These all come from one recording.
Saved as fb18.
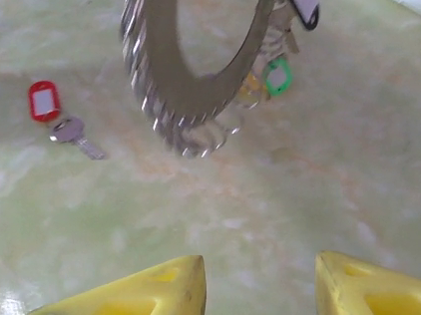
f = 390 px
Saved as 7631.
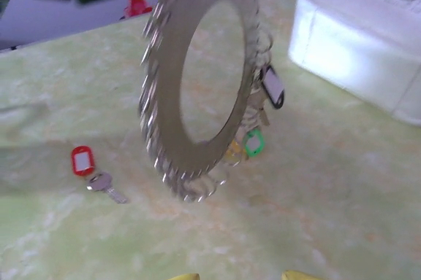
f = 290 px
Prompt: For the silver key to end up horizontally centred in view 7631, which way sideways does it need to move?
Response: right

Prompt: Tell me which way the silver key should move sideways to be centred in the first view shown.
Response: right

